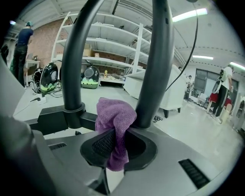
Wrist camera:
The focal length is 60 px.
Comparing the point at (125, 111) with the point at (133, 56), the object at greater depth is the point at (133, 56).
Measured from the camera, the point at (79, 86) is 129 millimeters away.
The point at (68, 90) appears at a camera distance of 108 millimeters.
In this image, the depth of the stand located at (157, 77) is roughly 91 millimeters.
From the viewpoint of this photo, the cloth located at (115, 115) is 106 millimeters away.
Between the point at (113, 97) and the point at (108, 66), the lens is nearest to the point at (113, 97).
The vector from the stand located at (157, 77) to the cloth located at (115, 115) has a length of 105 millimeters.
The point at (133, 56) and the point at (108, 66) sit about 869 millimeters from each other.
